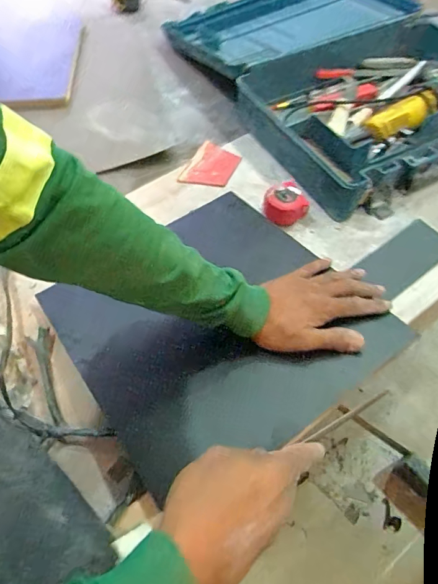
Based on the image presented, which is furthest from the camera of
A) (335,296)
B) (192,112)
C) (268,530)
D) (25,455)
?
(192,112)

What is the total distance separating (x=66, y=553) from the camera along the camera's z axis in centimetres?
34.4

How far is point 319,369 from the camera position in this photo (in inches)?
19.56

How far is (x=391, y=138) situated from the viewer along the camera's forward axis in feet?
2.528

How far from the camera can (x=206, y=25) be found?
976mm

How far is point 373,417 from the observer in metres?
0.891

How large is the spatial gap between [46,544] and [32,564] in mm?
16

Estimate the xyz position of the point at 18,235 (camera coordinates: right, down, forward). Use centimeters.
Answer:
(-16.4, -4.6, 34.7)

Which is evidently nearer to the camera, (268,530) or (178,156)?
(268,530)

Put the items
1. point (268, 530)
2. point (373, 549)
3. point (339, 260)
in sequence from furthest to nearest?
point (373, 549)
point (339, 260)
point (268, 530)

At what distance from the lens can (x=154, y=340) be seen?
53.8cm

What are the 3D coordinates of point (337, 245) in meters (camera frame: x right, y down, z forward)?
(0.190, -0.075, 0.679)

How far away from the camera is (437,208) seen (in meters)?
0.726

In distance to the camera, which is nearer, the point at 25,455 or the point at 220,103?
the point at 25,455

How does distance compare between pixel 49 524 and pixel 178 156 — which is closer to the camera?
pixel 49 524

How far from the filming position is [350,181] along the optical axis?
662 mm

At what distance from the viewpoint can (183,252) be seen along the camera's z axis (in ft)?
1.421

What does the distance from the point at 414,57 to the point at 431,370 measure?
703 millimetres

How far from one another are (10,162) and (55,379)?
1.085ft

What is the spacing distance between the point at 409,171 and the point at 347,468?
57.8 cm

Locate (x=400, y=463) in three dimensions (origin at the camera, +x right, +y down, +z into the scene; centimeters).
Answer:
(35.9, 34.0, 83.9)

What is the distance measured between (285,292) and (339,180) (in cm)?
25.9

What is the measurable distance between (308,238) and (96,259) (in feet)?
1.327
